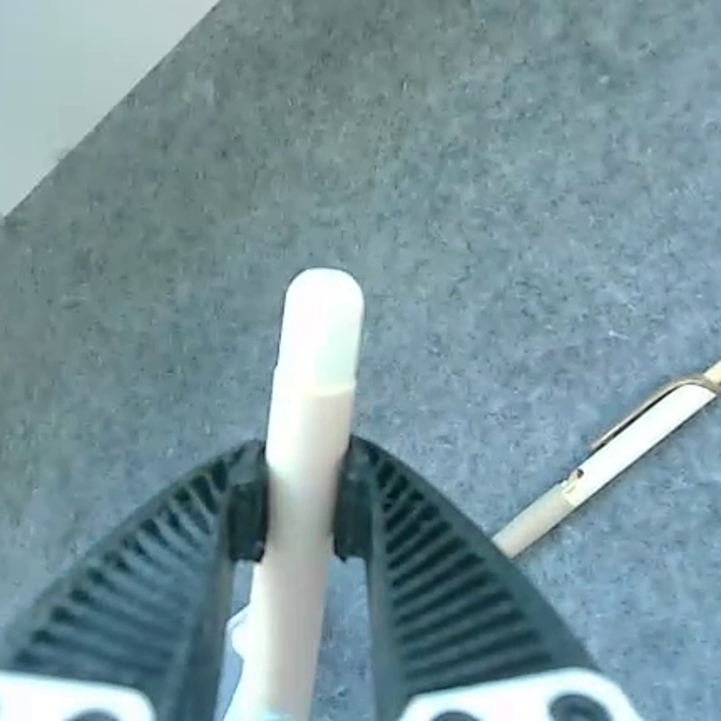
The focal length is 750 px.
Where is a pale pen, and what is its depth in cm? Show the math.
Location: (313, 402)
Edge pixels: (270, 491), (335, 499)
Size in the image = sqrt((335 - 270)^2 + (499 - 491)^2) = 65 px
True size ≈ 1.1 cm
Depth = focal length * true size / size in the image = 750 * 1.1 / 65 = 12.7 cm
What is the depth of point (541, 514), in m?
0.288
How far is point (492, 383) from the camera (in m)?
0.309
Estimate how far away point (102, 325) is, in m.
0.418
